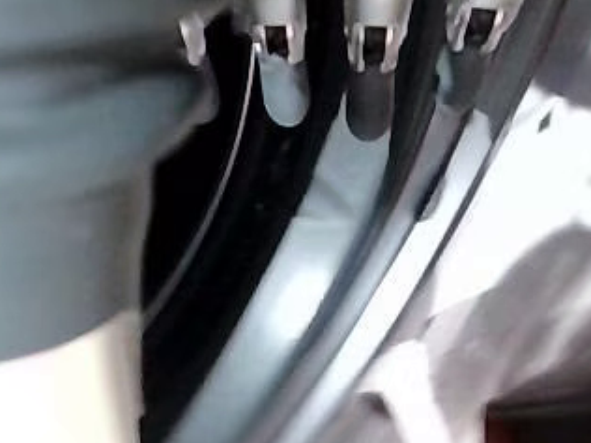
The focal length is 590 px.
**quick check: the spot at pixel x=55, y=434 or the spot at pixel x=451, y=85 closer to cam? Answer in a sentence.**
Of the spot at pixel x=55, y=434 and the spot at pixel x=451, y=85, the lower depth value goes to the spot at pixel x=55, y=434.

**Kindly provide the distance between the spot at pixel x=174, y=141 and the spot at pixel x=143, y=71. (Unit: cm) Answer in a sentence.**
Between the spot at pixel x=174, y=141 and the spot at pixel x=143, y=71, the distance is 0.9 centimeters.

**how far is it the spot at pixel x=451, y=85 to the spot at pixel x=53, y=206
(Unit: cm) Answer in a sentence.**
A straight line from the spot at pixel x=451, y=85 to the spot at pixel x=53, y=206 would be 11.5 centimeters long.

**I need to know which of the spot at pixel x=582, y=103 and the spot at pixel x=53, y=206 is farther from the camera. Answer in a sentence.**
Comparing the spot at pixel x=582, y=103 with the spot at pixel x=53, y=206, the object at greater depth is the spot at pixel x=582, y=103.

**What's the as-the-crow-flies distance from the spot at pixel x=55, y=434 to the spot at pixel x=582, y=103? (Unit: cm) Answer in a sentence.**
distance from the spot at pixel x=55, y=434 to the spot at pixel x=582, y=103 is roughly 50.8 centimeters

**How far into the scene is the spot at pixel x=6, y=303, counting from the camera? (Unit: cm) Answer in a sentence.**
The camera is separated from the spot at pixel x=6, y=303 by 7.0 centimeters.

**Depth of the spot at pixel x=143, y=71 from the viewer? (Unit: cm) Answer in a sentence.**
The depth of the spot at pixel x=143, y=71 is 6.4 centimeters.

